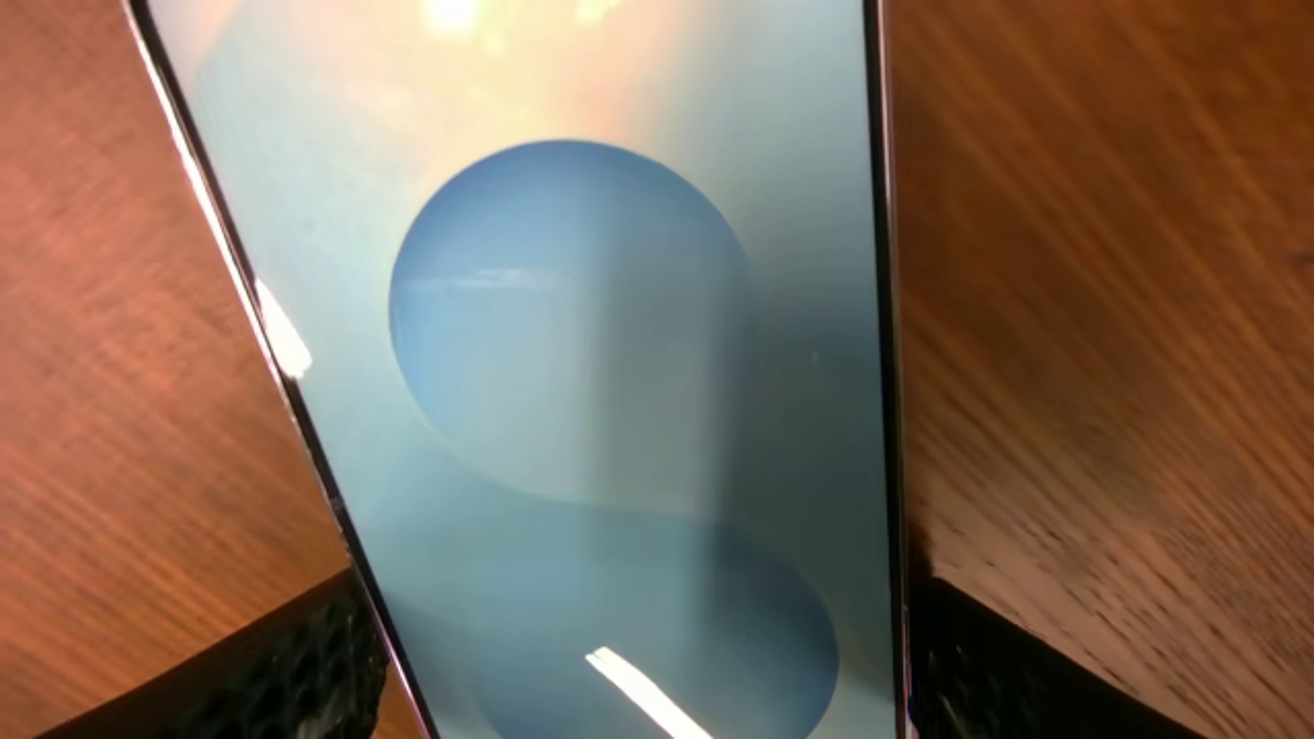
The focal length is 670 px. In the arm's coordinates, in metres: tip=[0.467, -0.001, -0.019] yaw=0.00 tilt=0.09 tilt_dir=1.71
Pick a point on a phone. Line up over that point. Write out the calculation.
Phone: pixel (545, 193)
Spot straight below the gripper: (652, 606)
Gap right in the picture ≈ -0.012 m
Gap up in the picture ≈ 0.058 m
Picture right, in the arm's axes = (cos(yaw), sin(yaw)) = (cos(0.00), sin(0.00)) = (1.000, 0.000)
Picture up, in the arm's axes = (-sin(yaw), cos(yaw)) = (0.000, 1.000)
Move = gap right × picture right + gap up × picture up = -0.012 × (1.000, 0.000) + 0.058 × (0.000, 1.000) = (-0.012, 0.058) m
Goal = tip + move = (0.467, -0.001) + (-0.012, 0.058) = (0.455, 0.057) m
Length of the move = √((-0.012)² + 0.058²) = 0.059 m
Lined up before moving (within 0.02 m)? 0.059 ≥ 0.02, so no
